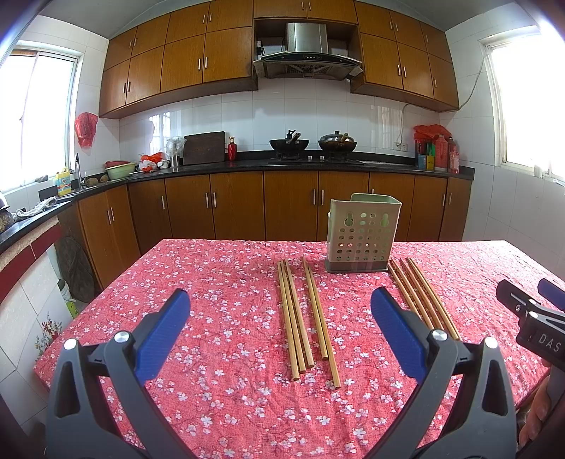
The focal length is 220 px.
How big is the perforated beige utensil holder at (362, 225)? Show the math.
Physical size ≈ 15.5 cm
Edges: (360, 272), (366, 193)
Apparent size = √((366 - 360)² + (272 - 193)²) = 79 px
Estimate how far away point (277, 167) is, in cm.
142.4
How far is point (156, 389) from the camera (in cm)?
16.1
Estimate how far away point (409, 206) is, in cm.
152.1
